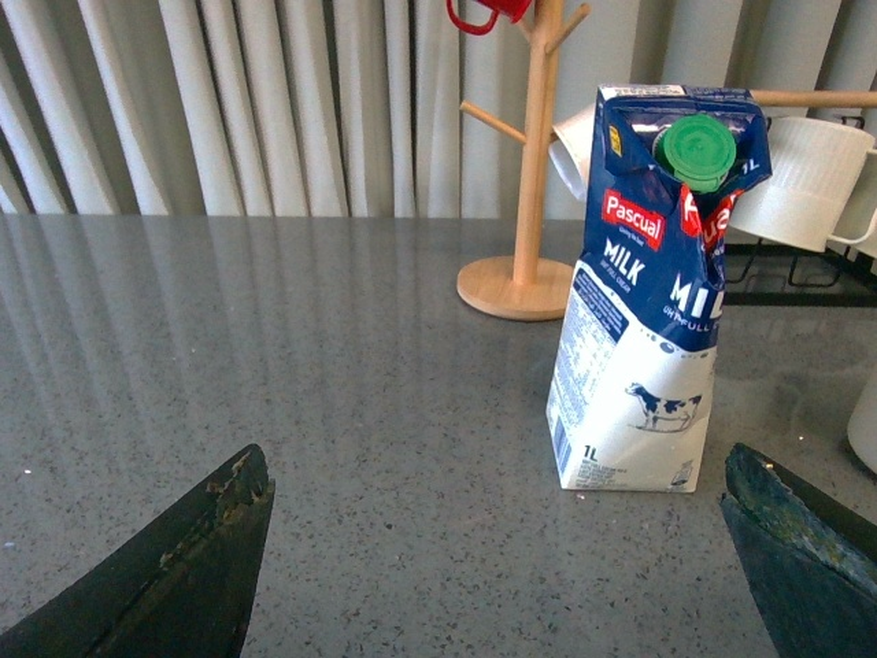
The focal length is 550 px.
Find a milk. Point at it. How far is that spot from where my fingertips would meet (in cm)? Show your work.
Where the fingertips would meet: pixel (486, 452), depth ≈ 10.2 cm
Milk: pixel (651, 294), depth ≈ 24.1 cm
Forward = object depth - fingertip depth = 24.1 - 10.2 = 13.9 cm
Right of the fingertips ≈ 8.5 cm
Down from the fingertips ≈ -4.1 cm
Distance = √(forward² + right² + down²) = √(13.9² + 8.5² + (-4.1)²) = 16.8 cm
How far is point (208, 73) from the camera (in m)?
0.644
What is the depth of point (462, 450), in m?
0.331
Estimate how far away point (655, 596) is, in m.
0.245
